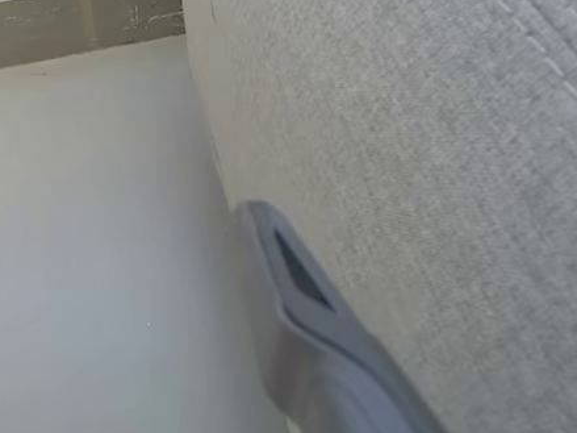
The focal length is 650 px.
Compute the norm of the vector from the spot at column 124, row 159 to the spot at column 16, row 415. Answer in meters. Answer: 0.212 m
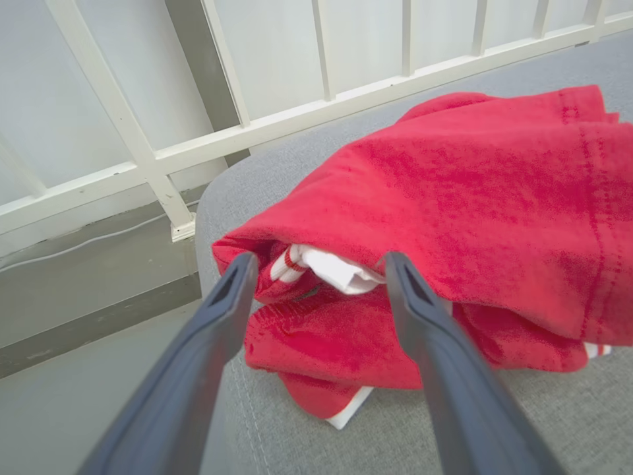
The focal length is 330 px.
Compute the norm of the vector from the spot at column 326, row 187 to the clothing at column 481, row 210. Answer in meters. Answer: 0.065 m
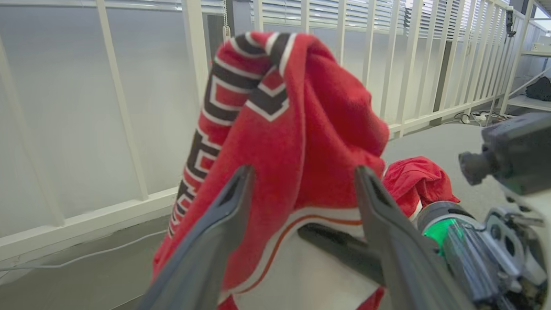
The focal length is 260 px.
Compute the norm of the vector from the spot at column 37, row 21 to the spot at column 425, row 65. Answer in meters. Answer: 2.185 m
